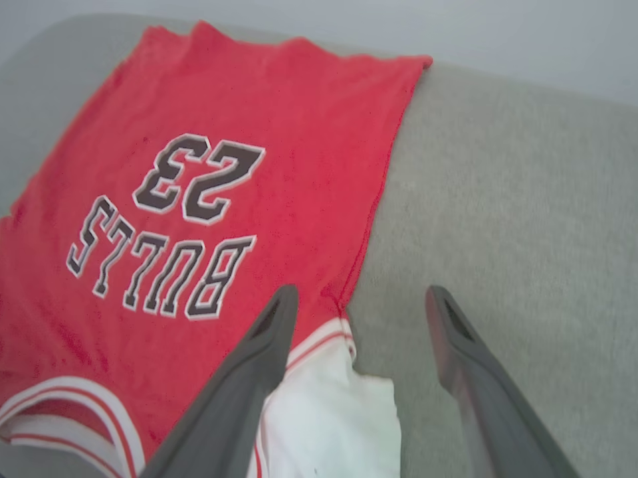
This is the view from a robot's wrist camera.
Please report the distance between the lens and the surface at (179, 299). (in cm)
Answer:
25 centimetres
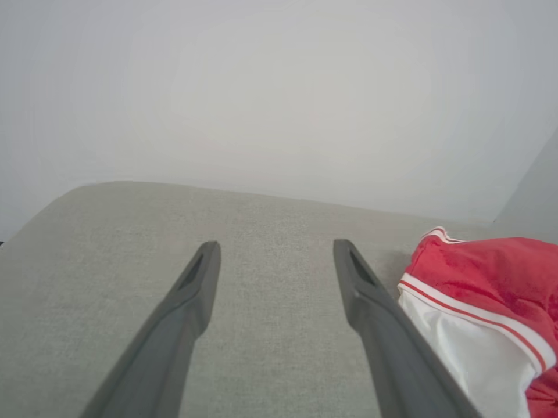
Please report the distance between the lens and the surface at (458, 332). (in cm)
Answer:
25 centimetres
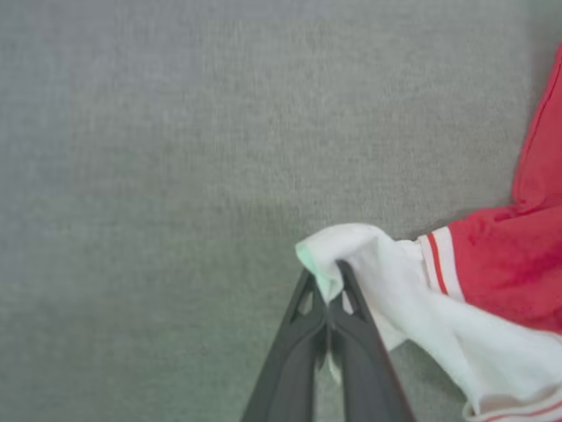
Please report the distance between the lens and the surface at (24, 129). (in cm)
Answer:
19 centimetres
